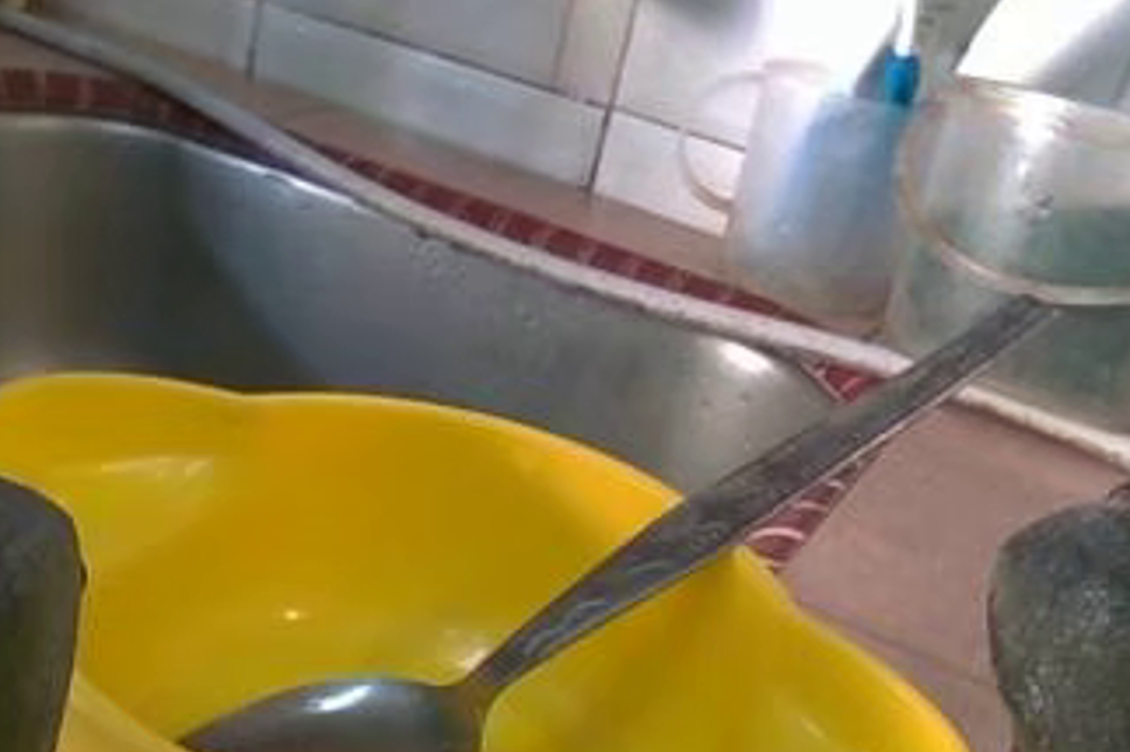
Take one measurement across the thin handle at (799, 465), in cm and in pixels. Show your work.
Physical size ≈ 10.9 cm
Endpoints: (477, 666), (1050, 310)
Apparent size = √((1050 - 477)² + (666 - 310)²) = 675 px
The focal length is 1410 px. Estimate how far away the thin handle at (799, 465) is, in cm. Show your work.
Depth = focal length · physical size / apparent size = 1410 · 10.9 / 675 = 22.8 cm
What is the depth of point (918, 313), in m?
0.461
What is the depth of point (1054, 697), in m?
0.092
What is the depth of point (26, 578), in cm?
8.6
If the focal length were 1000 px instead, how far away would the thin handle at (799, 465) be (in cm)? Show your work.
Depth = focal length · physical size / apparent size = 1000 · 10.9 / 675 = 16.1 cm
